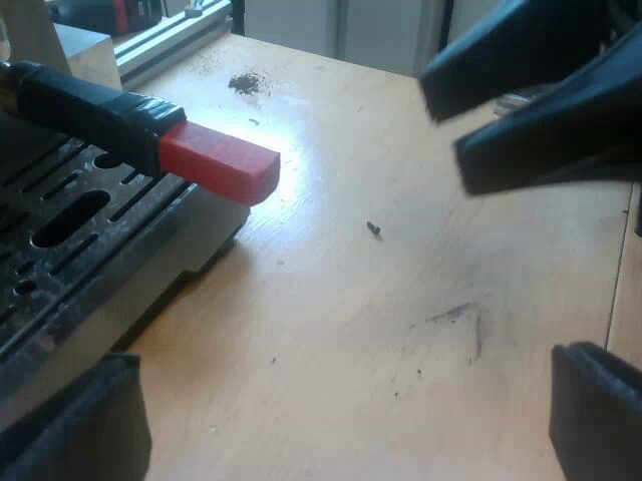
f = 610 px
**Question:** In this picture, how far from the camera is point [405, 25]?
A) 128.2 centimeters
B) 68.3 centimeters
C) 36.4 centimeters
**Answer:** A

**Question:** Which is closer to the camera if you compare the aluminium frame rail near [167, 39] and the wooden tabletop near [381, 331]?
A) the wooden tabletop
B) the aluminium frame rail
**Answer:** A

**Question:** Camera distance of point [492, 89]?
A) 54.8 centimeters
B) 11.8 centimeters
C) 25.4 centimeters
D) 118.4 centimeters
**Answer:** C

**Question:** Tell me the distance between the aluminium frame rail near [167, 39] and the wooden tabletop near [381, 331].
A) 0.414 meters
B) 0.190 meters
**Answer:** A

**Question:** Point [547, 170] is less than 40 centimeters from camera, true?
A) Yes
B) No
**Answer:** A

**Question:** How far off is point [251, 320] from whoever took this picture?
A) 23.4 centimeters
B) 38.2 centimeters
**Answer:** B

